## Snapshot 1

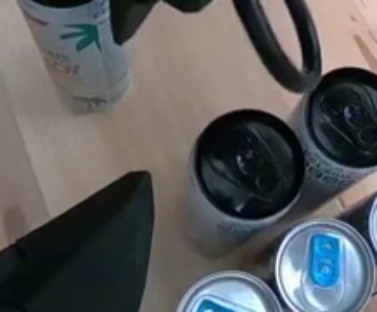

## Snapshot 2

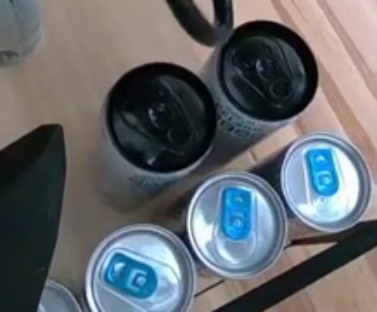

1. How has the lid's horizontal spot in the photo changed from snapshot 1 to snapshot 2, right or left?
left
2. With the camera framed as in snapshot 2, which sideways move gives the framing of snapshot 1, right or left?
left
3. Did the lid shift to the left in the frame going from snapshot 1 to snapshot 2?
yes
